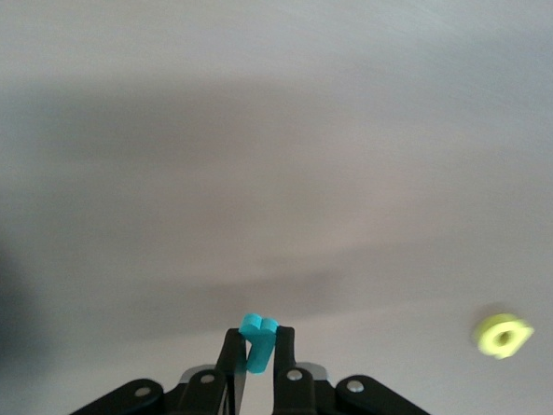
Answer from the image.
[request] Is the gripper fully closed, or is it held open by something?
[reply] Held slightly open by an object
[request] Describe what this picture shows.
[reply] A black gripper holds a small teal Y-shaped piece over a plain grey surface, with a small yellow piece with a hole in it lying to the right.
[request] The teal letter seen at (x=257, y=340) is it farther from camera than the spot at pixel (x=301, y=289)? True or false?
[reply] False
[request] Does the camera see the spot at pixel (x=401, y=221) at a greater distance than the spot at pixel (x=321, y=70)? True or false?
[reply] True
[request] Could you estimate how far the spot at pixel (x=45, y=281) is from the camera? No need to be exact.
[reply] Around 18 centimeters
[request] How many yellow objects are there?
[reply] One
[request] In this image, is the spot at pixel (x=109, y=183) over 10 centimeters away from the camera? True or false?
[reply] True
